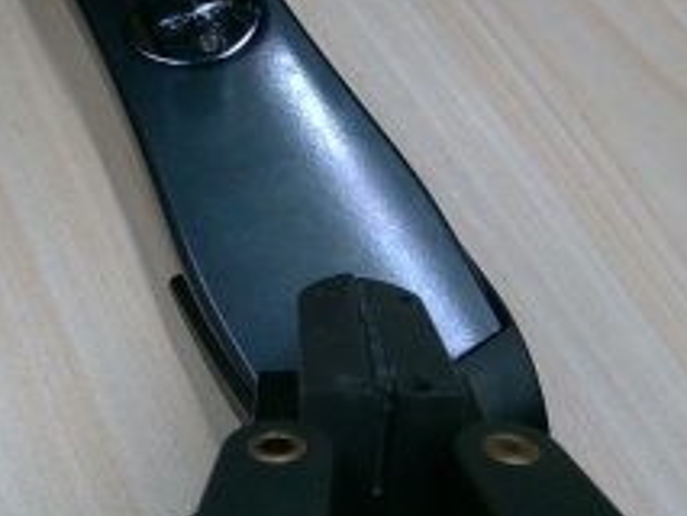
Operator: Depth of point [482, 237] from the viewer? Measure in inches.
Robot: 5.8 inches.
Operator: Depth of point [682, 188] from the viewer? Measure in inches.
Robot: 6.3 inches.
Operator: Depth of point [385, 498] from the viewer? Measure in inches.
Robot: 3.0 inches.
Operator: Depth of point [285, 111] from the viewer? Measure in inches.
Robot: 5.3 inches.
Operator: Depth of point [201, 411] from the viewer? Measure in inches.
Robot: 4.8 inches.
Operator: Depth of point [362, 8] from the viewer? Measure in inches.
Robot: 6.7 inches.
